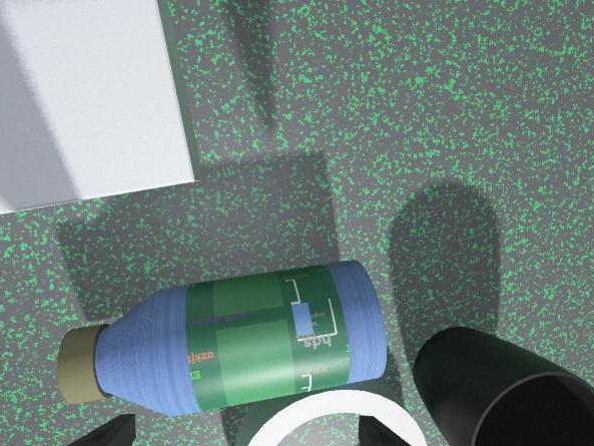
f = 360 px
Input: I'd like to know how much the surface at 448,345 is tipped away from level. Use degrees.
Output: 81
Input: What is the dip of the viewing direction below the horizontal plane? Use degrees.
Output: 78
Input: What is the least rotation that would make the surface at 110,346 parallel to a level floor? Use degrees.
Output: 49
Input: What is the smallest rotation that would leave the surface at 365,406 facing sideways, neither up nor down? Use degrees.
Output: 90
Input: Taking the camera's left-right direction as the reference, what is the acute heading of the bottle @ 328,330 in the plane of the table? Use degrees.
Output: 6
